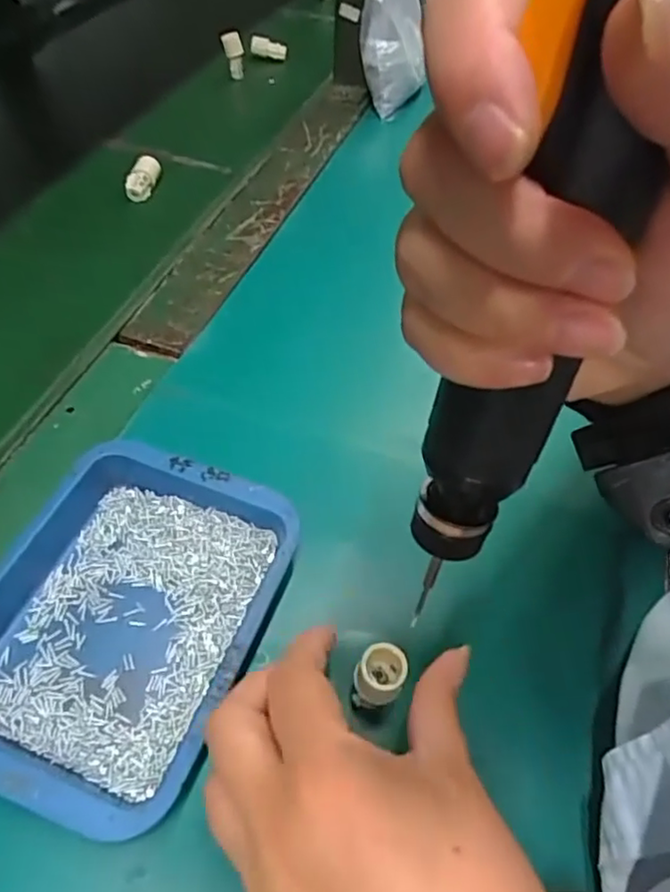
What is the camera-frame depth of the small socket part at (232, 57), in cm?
68.8
